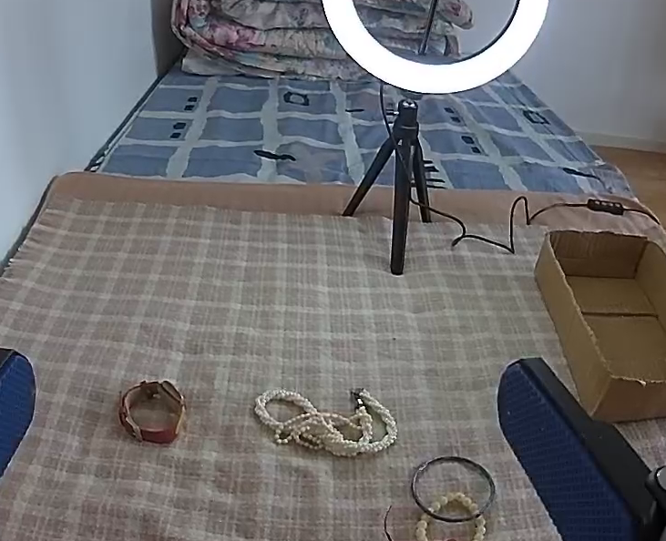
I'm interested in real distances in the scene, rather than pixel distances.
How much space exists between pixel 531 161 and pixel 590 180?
0.413ft

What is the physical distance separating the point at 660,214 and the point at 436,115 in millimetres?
944

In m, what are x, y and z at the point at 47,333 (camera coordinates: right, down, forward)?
(-0.291, 0.072, 0.527)

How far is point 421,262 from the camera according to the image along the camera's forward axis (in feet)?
2.312

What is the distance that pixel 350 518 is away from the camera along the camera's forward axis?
0.414 metres

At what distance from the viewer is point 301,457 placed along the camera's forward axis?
45.8cm

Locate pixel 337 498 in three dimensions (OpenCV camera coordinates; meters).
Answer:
(0.008, 0.185, 0.429)

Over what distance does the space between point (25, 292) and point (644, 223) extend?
921mm

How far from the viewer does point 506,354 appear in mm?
577

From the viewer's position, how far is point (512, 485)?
0.445 meters

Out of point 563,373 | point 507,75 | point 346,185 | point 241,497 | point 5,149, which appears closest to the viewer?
point 241,497

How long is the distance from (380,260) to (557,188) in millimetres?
445

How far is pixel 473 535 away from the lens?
0.406m

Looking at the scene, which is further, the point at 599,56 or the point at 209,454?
the point at 599,56

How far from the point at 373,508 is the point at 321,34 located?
3.834 feet

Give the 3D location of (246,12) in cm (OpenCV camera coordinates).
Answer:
(-19.8, -61.5, 123.3)

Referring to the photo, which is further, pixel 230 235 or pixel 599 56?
pixel 599 56

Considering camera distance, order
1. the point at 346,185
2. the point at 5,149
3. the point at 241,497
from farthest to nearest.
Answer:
the point at 346,185, the point at 5,149, the point at 241,497

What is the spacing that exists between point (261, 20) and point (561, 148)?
0.764 m

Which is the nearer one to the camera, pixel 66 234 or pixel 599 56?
pixel 66 234

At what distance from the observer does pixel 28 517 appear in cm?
36.6

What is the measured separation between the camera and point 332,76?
53.80 inches

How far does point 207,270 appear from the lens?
652 mm
